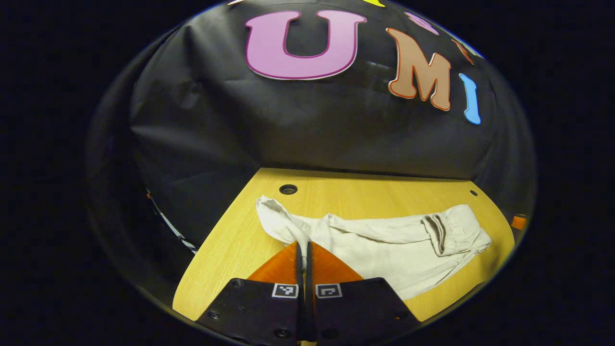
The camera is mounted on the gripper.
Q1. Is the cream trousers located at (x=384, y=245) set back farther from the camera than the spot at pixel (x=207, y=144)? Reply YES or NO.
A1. NO.

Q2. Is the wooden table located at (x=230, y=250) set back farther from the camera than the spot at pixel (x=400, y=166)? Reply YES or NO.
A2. NO.

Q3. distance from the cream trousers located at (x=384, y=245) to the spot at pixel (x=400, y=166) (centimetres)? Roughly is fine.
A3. Around 34 cm.

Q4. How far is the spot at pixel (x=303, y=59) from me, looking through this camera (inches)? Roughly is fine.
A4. Around 10 in.

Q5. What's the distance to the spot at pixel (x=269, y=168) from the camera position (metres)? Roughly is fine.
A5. Around 0.55 m.

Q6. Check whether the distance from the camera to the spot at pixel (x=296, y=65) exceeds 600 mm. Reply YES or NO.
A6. NO.

